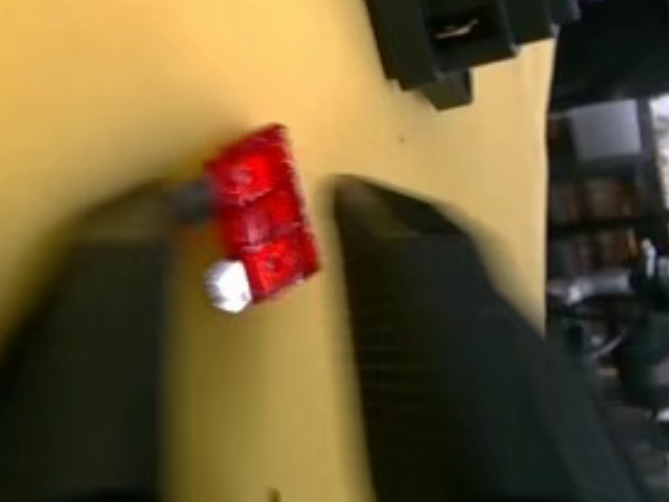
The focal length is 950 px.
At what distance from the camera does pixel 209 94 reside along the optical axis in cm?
11.0

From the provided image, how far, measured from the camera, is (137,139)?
0.094 meters

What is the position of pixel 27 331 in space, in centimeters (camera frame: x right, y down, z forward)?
(-2.4, 0.6, 7.3)

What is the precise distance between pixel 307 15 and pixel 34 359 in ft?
0.287

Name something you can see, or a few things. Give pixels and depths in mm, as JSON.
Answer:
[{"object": "red fuse", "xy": [259, 216], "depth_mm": 103}]

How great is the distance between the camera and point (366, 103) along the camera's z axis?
16.3 centimetres

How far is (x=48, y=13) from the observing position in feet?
0.271

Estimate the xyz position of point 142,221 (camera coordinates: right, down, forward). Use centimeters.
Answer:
(-1.8, -0.3, 8.5)

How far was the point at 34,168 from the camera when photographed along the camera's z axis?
3.09 inches

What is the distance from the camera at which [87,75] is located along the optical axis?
0.287 ft

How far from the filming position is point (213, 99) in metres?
0.110

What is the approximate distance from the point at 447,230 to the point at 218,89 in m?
0.036

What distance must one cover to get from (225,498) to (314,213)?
46 mm

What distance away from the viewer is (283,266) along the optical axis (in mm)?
106

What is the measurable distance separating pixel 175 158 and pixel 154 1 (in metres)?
0.018
